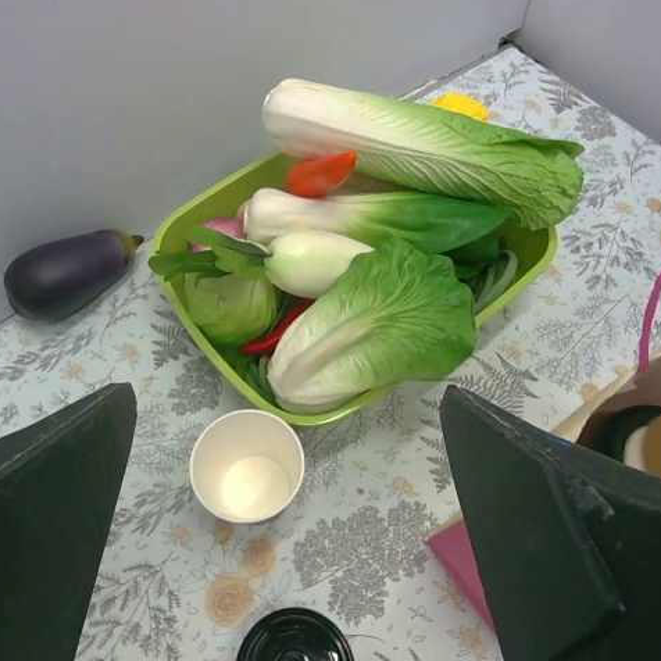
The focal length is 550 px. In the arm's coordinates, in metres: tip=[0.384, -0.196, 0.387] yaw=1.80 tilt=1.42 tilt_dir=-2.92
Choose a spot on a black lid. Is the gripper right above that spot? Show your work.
Black lid: at (293, 633)
Where the gripper would land: (298, 575)
Error right in the picture: about -0.003 m
Error up in the picture: about -0.045 m
Picture right, in the arm's axes = (cos(yaw), sin(yaw)) = (cos(1.80), sin(1.80)) = (-0.227, 0.974)
Picture up, in the arm's axes = (-sin(yaw), cos(yaw)) = (-0.974, -0.227)
Move = error right * picture right + error up * picture up = -0.003 * (-0.227, 0.974) + (-0.045) * (-0.974, -0.227) = (0.045, 0.007) m
Goal = tip + move = (0.384, -0.196) + (0.045, 0.007) = (0.429, -0.189) m
Length of the move = sqrt(0.045^2 + 0.007^2) = 0.046 m
Lined up (within 0.02 m)? 0.046 >= 0.02, so no
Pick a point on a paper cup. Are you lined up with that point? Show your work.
Paper cup: at (246, 460)
Where the gripper would land: (298, 575)
Error right in the picture: about -0.046 m
Error up in the picture: about 0.097 m
Picture right, in the arm's axes = (cos(yaw), sin(yaw)) = (cos(1.80), sin(1.80)) = (-0.227, 0.974)
Picture up, in the arm's axes = (-sin(yaw), cos(yaw)) = (-0.974, -0.227)
Move = error right * picture right + error up * picture up = -0.046 * (-0.227, 0.974) + 0.097 * (-0.974, -0.227) = (-0.084, -0.067) m
Goal = tip + move = (0.384, -0.196) + (-0.084, -0.067) = (0.300, -0.263) m
Length of the move = sqrt((-0.084)^2 + (-0.067)^2) = 0.107 m
Lined up (within 0.02 m)? 0.107 >= 0.02, so no
